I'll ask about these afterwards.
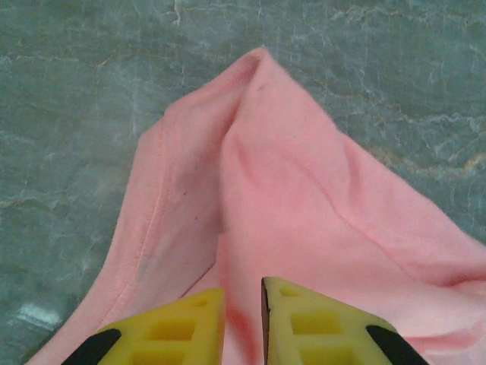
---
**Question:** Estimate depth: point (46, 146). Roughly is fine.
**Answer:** 149 mm

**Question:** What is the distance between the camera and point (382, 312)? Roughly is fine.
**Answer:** 169 mm

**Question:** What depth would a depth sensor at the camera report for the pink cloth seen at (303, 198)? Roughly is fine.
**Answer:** 169 mm

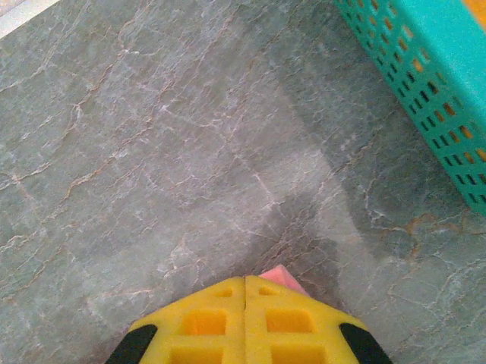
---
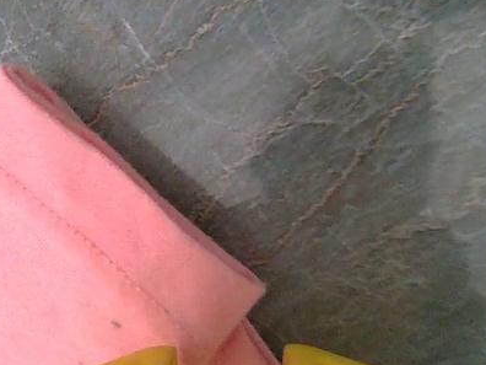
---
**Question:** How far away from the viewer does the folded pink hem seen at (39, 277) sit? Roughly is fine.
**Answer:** 99 mm

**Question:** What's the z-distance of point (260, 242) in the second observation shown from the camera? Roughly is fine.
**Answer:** 180 mm

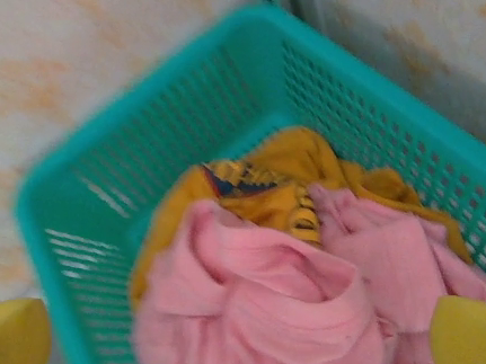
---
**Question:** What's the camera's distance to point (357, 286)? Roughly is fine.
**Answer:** 231 mm

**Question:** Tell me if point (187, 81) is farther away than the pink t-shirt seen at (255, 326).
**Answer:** Yes

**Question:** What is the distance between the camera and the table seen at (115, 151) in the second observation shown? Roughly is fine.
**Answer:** 202 mm

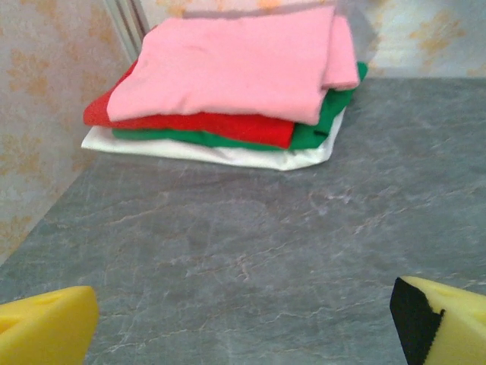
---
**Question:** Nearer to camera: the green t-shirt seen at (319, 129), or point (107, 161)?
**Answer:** The green t-shirt seen at (319, 129)

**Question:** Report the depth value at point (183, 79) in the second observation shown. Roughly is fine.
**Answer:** 199 mm

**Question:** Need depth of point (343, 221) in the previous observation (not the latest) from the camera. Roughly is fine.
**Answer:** 290 mm

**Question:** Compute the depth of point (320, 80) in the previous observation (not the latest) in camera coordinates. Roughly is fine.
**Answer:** 325 mm

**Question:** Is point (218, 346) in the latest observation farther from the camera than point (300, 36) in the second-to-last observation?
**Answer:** No

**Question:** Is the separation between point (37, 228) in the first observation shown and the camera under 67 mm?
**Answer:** No

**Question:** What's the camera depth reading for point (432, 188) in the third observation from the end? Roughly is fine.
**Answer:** 90 mm

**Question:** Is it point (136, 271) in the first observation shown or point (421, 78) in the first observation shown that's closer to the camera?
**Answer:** Point (136, 271) in the first observation shown

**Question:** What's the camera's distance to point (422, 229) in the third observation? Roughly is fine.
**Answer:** 91 mm

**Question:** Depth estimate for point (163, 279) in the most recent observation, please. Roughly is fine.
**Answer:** 239 mm

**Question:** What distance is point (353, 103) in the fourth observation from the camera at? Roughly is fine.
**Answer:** 305 mm

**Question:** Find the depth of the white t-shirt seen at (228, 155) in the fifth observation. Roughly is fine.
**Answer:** 315 mm

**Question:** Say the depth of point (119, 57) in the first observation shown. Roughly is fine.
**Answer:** 156 mm

